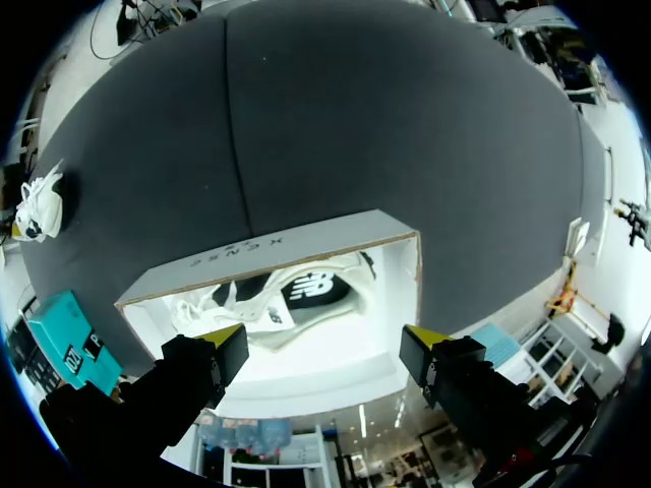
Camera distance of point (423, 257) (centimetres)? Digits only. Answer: 31.9
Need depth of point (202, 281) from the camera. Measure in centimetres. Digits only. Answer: 18.4
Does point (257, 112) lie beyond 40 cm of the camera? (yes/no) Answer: No.
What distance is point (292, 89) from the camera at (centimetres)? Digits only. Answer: 20.8
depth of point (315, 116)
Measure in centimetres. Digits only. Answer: 22.6
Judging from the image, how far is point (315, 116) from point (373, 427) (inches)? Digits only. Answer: 132.4
